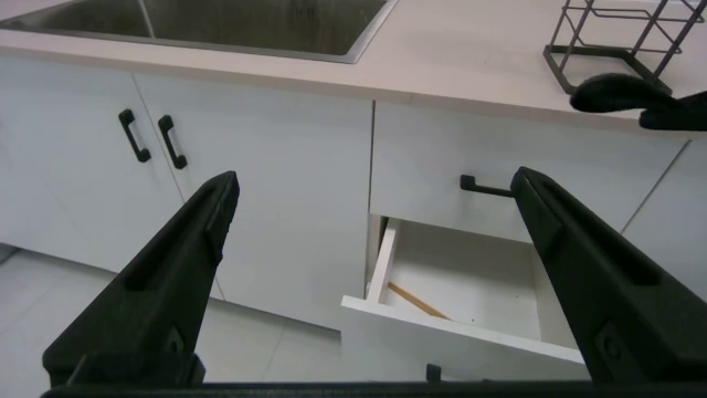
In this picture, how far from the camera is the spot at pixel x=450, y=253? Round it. 76 centimetres
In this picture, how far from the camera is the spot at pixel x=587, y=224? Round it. 10 centimetres
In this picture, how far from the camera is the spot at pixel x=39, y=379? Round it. 90 centimetres
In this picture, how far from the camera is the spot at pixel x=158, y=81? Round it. 55 centimetres
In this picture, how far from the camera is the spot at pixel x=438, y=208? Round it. 56 centimetres
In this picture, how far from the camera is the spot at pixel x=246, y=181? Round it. 63 centimetres
